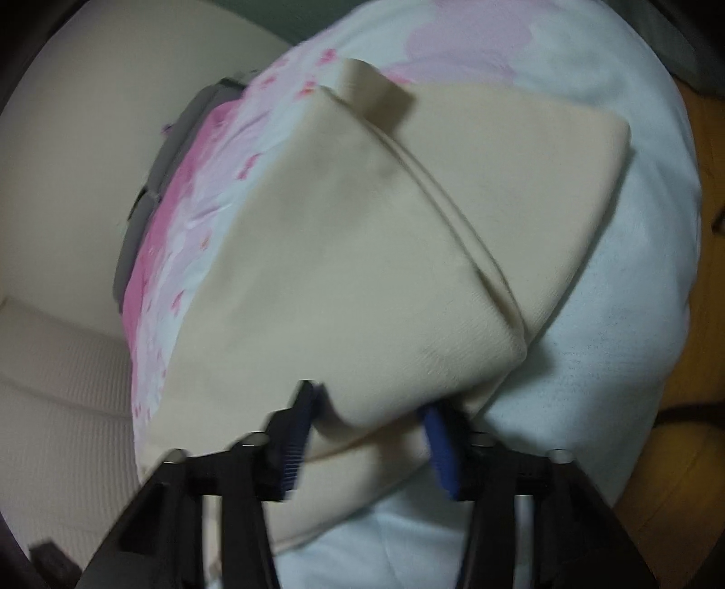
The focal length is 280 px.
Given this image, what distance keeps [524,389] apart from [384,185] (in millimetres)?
114

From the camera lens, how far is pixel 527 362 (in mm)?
99

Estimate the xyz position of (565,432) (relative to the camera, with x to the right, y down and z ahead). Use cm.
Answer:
(7.8, 4.7, 8.0)

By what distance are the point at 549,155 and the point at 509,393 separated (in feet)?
0.377

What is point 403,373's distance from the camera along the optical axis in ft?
0.313

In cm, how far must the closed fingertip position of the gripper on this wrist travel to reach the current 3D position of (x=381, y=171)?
10.9

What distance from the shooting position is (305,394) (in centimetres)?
10.3

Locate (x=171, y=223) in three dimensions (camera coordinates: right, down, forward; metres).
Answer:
(-0.704, -0.323, 0.799)

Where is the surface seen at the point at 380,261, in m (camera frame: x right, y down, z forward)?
(0.007, -0.023, 0.125)

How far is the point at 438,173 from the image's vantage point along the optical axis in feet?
0.423

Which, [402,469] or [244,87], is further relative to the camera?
[244,87]

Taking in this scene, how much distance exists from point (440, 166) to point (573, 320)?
10.0 centimetres

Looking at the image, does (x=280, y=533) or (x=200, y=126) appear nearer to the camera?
(x=280, y=533)

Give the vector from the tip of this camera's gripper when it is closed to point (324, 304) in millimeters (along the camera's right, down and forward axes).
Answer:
(-22, -40, 10)

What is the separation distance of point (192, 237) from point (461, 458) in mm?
587

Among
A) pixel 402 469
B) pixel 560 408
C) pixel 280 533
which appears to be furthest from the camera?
pixel 280 533

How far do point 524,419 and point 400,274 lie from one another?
0.260 feet

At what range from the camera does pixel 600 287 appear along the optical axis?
8.5 cm

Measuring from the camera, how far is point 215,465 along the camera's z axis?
0.064 m

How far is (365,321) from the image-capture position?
117mm

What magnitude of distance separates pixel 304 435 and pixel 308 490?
72 mm

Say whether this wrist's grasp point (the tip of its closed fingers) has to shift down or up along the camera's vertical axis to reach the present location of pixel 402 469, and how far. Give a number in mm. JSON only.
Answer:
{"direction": "down", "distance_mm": 34}

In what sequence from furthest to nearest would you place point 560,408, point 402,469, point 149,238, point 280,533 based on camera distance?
point 149,238 > point 280,533 > point 402,469 > point 560,408

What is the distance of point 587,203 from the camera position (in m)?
0.085

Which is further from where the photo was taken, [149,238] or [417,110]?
[149,238]

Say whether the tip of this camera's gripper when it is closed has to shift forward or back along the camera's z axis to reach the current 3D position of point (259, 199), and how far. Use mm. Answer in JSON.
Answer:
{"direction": "forward", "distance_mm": 39}

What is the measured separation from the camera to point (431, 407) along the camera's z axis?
93 mm
